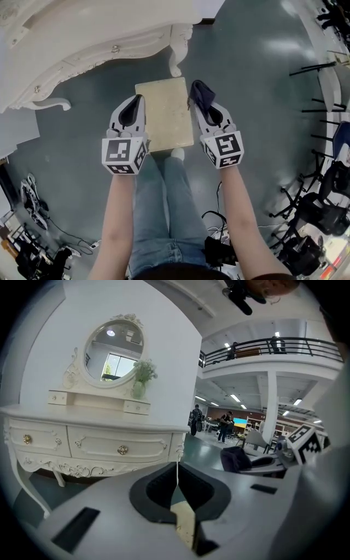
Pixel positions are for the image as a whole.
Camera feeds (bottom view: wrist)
(1) Work out which of the spot at (153, 355) and the spot at (207, 422) is closer to the camera.
Solution: The spot at (153, 355)
(2) What's the depth of the spot at (154, 434) in this frame? In mm, please. No need to be exact.
Solution: ~297 mm
(3) How far from the camera would you say the spot at (170, 412) is? In mm, please. No need to be exact.
Solution: ~835 mm
(4) For my depth test, please say which of the spot at (221, 412) and the spot at (170, 438) is the farther object.
Solution: The spot at (221, 412)
